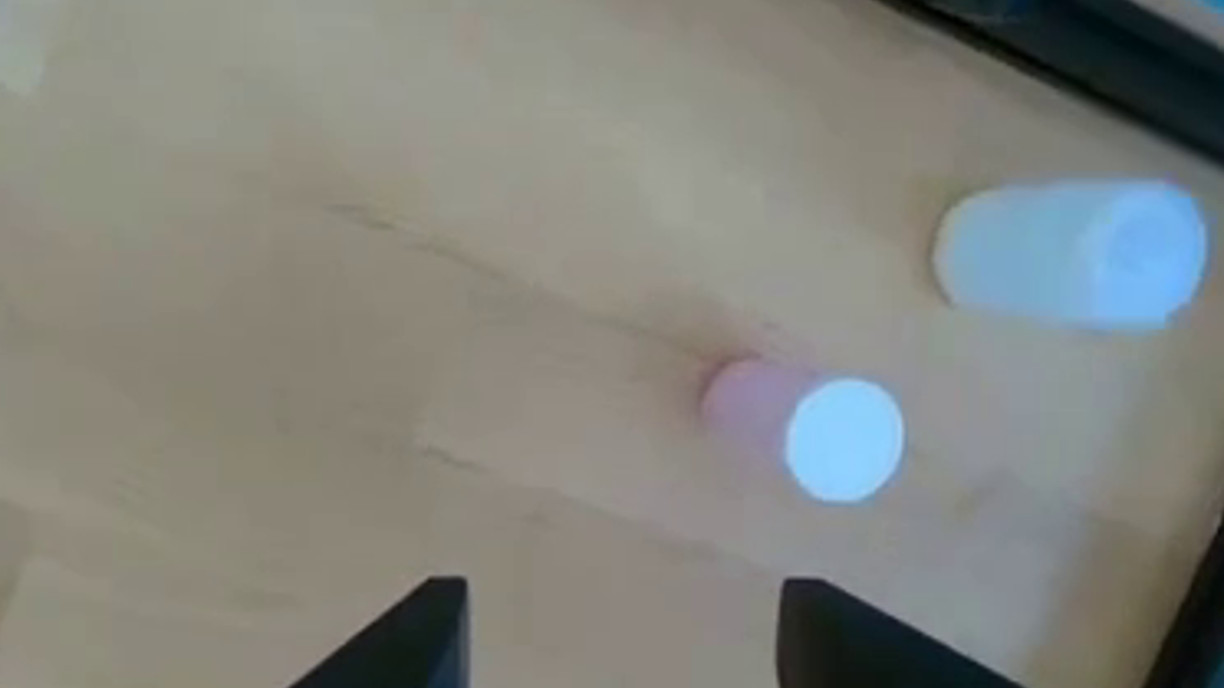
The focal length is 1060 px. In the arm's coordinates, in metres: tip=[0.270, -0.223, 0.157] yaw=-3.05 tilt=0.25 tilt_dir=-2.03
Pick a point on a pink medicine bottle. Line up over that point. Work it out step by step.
Pink medicine bottle: at (804, 429)
Spot straight below the gripper: (487, 412)
Gap right in the image ≈ 0.064 m
Gap up in the image ≈ 0.002 m
Image right, in the arm's axes = (cos(yaw), sin(yaw)) = (cos(-3.05), sin(-3.05)) = (-0.996, -0.091)
Image up, in the arm's axes = (-sin(yaw), cos(yaw)) = (0.091, -0.996)
Move = gap right × image right + gap up × image up = 0.064 × (-0.996, -0.091) + 0.002 × (0.091, -0.996) = (-0.064, -0.008) m
Goal = tip + move = (0.270, -0.223) + (-0.064, -0.008) = (0.206, -0.231) m
Distance to move = √((-0.064)² + (-0.008)²) = 0.064 m
Lined up to begin with (within 0.02 m)? 0.064 ≥ 0.02, so no
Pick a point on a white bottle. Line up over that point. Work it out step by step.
White bottle: at (1077, 248)
Spot straight below the gripper: (487, 412)
Gap right in the image ≈ 0.129 m
Gap up in the image ≈ 0.041 m
Image right, in the arm's axes = (cos(yaw), sin(yaw)) = (cos(-3.05), sin(-3.05)) = (-0.996, -0.091)
Image up, in the arm's axes = (-sin(yaw), cos(yaw)) = (0.091, -0.996)
Move = gap right × image right + gap up × image up = 0.129 × (-0.996, -0.091) + 0.041 × (0.091, -0.996) = (-0.125, -0.053) m
Goal = tip + move = (0.270, -0.223) + (-0.125, -0.053) = (0.145, -0.276) m
Distance to move = √((-0.125)² + (-0.053)²) = 0.136 m
Lined up to begin with (within 0.02 m)? 0.136 ≥ 0.02, so no
